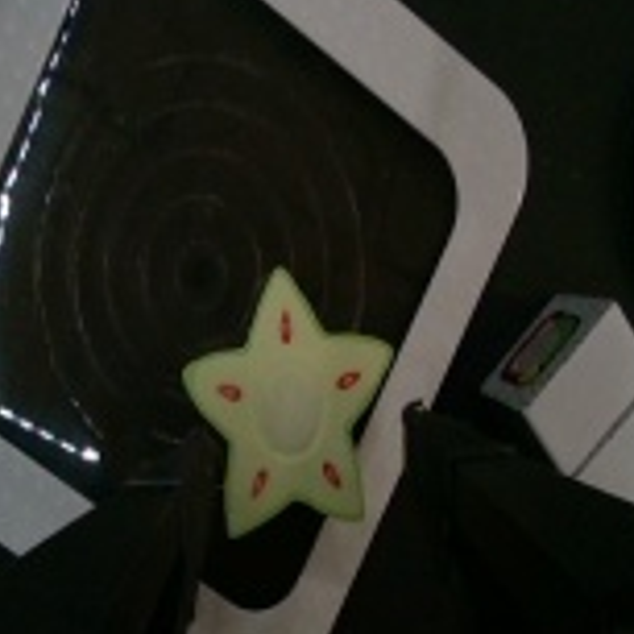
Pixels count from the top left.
(1) I want to know how far the spot at pixel 180,263 is from the camera. [cm] No need to be exact. Spell it out.
Solution: Twenty centimetres.
(2) Distance of the spot at pixel 462,578 relative to the spot at pixel 553,412 (cm)? No need to be exact. Spell it out.
Solution: Eight centimetres.
(3) What is the distance between the spot at pixel 408,209 and the spot at pixel 167,171, measured point to point (cm)? No need to be exact. Spell it out.
Solution: Eight centimetres.
